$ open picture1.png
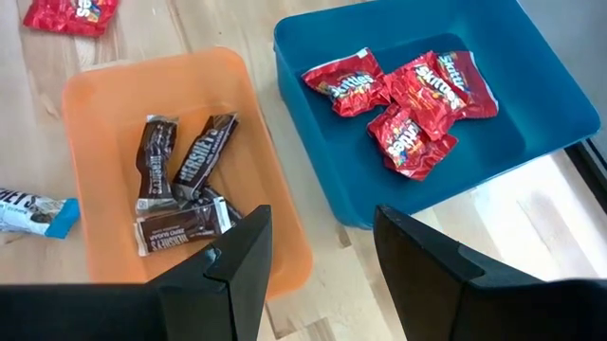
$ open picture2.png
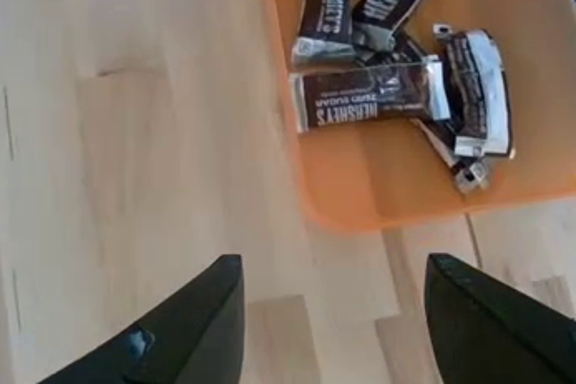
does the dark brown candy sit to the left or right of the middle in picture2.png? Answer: right
